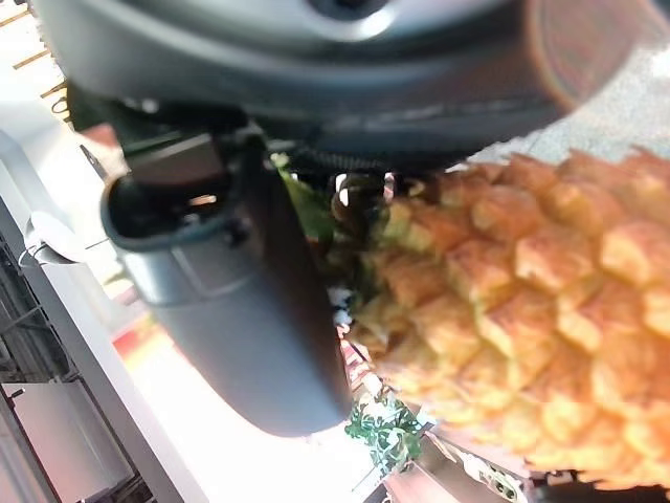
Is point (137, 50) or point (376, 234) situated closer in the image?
point (137, 50)

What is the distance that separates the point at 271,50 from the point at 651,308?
11.0cm

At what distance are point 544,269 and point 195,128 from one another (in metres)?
0.095

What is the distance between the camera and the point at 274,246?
62 millimetres

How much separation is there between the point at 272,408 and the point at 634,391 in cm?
9.8

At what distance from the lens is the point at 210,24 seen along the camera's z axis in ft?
0.128

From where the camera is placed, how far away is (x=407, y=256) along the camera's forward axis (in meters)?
0.102

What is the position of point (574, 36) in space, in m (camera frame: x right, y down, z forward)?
(0.036, -0.033, 0.046)

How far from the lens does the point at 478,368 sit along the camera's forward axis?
0.305 feet

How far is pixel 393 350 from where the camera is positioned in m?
0.100

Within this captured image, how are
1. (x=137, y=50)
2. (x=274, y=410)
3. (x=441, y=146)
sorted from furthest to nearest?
1. (x=274, y=410)
2. (x=441, y=146)
3. (x=137, y=50)

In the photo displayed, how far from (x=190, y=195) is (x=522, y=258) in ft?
0.296

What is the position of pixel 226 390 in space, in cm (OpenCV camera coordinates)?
(-2.7, 3.4, 8.1)

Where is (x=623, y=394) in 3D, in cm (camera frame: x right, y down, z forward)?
(7.9, 3.6, 8.3)

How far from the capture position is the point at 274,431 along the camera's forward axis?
9.5cm

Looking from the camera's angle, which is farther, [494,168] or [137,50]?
[494,168]

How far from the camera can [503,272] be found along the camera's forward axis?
9.3 centimetres

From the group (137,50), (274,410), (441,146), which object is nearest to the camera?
(137,50)

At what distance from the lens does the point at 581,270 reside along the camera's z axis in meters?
0.089

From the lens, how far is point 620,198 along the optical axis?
9.5 cm

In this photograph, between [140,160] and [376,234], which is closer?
[140,160]

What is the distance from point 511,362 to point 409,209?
0.178 feet

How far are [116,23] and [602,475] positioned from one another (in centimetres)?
16.1
